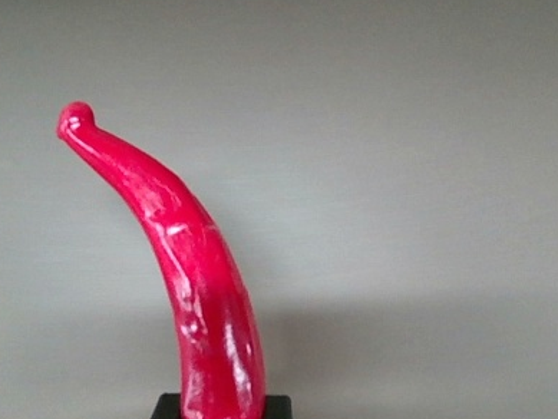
Q: what is distance of the spot at (x=215, y=392) to the camera
Measure in inches.
A: 5.4 in
Q: Judge whether the spot at (x=395, y=66) lies more than 4 in away from the camera.
A: yes
Q: For the log: distance between the spot at (x=215, y=392) and the spot at (x=248, y=257) in inches?
A: 4.1 in
Q: depth from camera for the spot at (x=248, y=257)
Measure in inches.
A: 9.5 in
Q: How far does the camera sit from the spot at (x=552, y=66) in inches?
A: 10.0 in
Q: Has the spot at (x=339, y=131) got more than 20 in of space between it and the camera?
A: no
Q: distance camera the spot at (x=524, y=116)
Measure in inches.
A: 9.9 in
